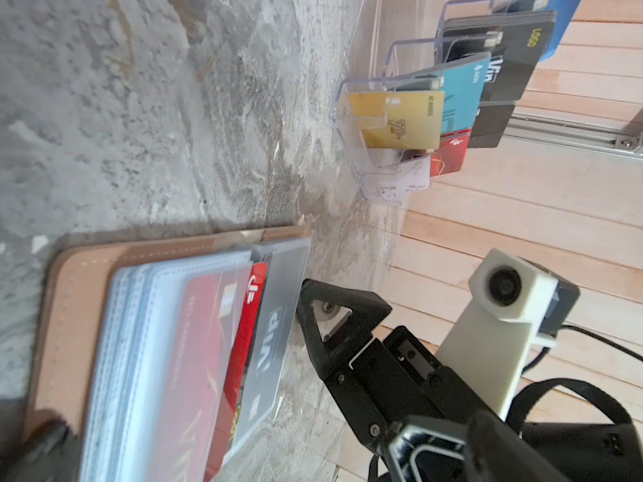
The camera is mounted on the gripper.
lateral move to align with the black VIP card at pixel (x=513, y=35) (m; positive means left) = -0.142
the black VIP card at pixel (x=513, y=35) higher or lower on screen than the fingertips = higher
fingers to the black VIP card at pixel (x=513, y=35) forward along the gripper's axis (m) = 0.176
